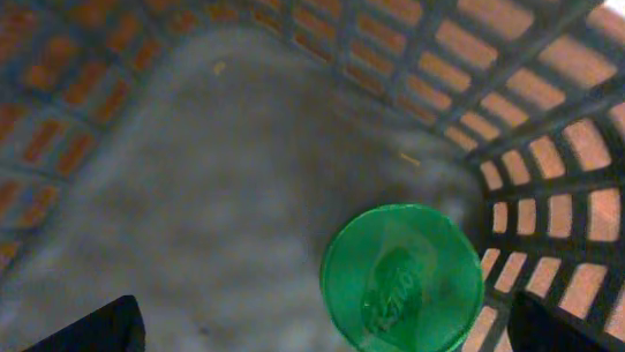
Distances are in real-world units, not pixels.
Input: I'm wondering how far the spot at (12, 29) is from the spot at (564, 341).
Output: 0.212 m
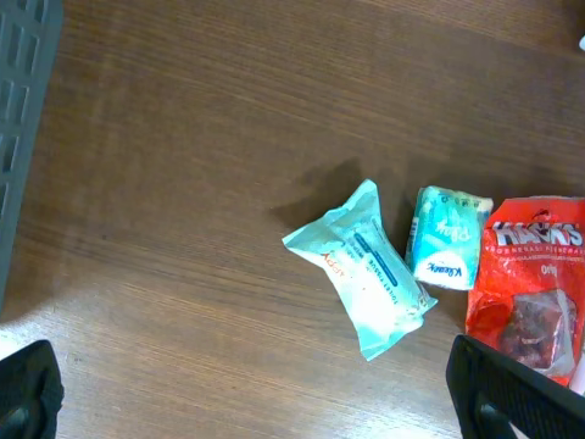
Input: I'm wondering how far the spot at (313, 370) is from the spot at (394, 53).
Output: 0.282 m
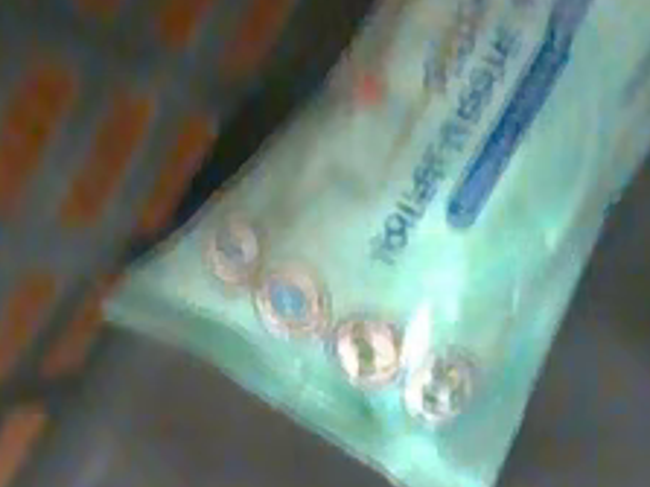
Input: I'm wondering how far the spot at (552, 39) is from the spot at (564, 415).
Output: 0.074 m
